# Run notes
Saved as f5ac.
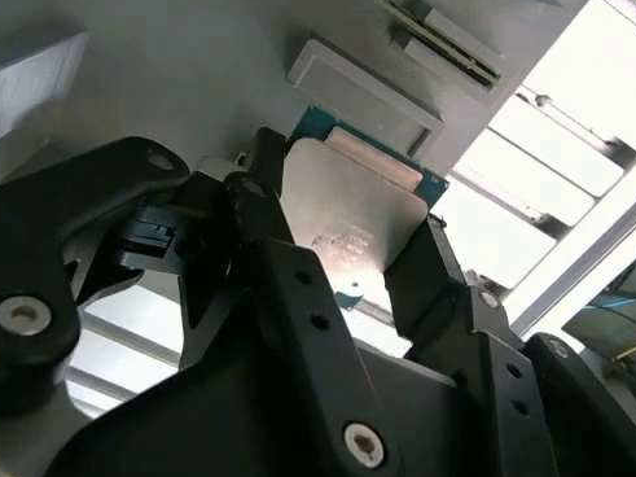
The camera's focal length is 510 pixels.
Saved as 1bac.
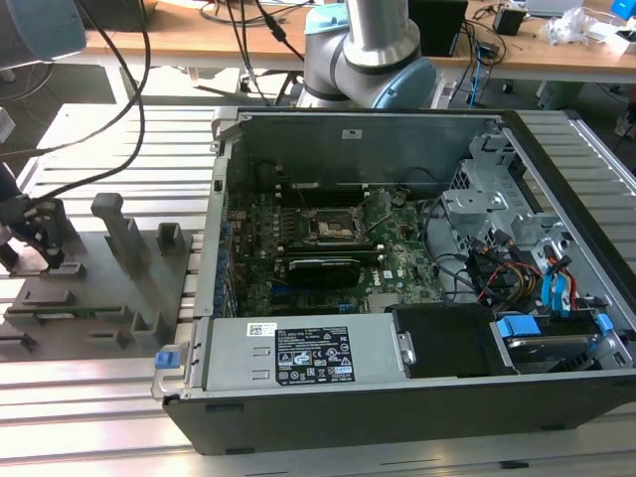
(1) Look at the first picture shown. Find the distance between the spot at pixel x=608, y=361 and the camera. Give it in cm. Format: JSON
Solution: {"result_cm": 132.8}
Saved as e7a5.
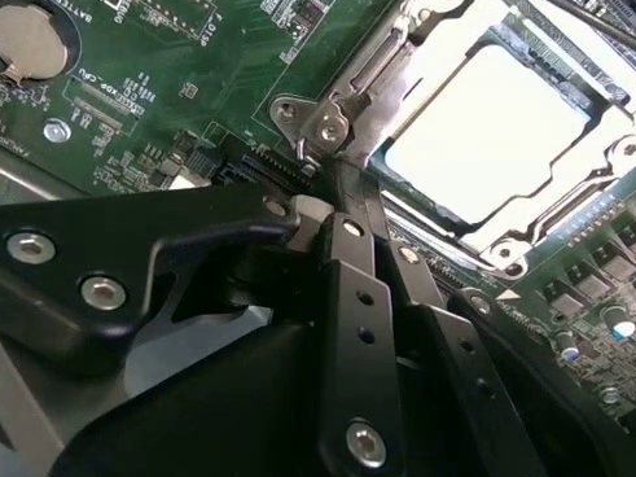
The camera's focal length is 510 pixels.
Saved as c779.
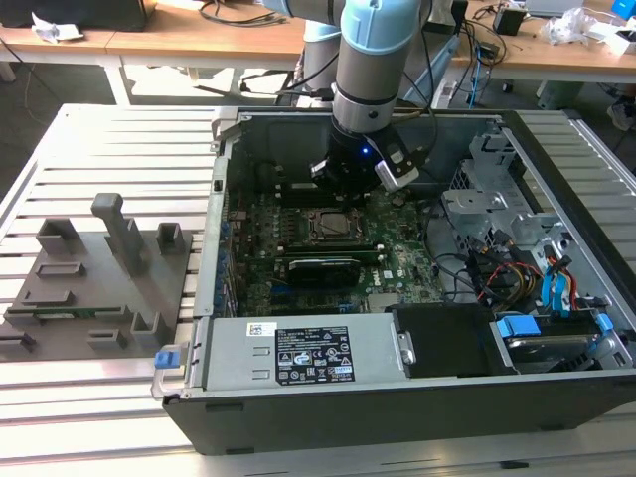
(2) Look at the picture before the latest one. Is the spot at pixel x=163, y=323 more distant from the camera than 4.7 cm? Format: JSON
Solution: {"result": true}
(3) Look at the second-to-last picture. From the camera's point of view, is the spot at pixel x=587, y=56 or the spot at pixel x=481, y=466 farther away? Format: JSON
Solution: {"result": "spot at pixel x=587, y=56"}
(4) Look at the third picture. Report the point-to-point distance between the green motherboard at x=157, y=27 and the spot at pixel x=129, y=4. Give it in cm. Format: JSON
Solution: {"result_cm": 0.9}
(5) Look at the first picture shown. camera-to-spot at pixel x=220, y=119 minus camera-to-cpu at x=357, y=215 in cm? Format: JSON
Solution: {"result_cm": 5.3}
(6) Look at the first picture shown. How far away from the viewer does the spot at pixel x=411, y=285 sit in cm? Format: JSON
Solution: {"result_cm": 13.8}
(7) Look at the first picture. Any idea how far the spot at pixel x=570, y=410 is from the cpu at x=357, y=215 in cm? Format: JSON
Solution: {"result_cm": 6.7}
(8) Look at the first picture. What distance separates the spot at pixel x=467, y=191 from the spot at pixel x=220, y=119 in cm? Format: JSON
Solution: {"result_cm": 10.5}
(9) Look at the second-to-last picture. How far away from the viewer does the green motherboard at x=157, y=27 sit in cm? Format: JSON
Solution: {"result_cm": 13.4}
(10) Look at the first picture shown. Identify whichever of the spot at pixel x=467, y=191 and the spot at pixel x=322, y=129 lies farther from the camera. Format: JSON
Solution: {"result": "spot at pixel x=467, y=191"}
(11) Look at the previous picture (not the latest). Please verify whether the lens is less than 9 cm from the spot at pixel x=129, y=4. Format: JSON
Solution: {"result": false}
